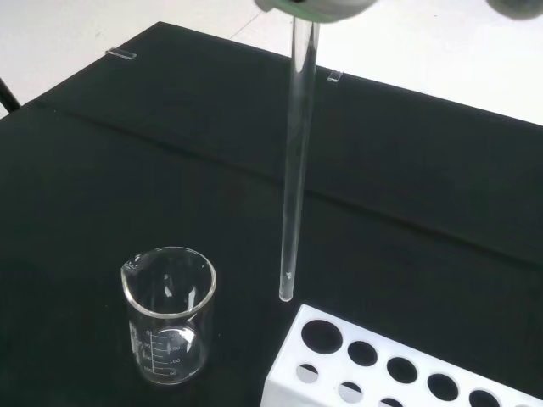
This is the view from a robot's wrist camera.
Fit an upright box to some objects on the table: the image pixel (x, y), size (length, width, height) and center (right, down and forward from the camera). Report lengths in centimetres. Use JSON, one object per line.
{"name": "glass beaker", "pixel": [169, 292], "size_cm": [6.6, 6.6, 9.7], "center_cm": [-8.1, 9.4, 41.8]}

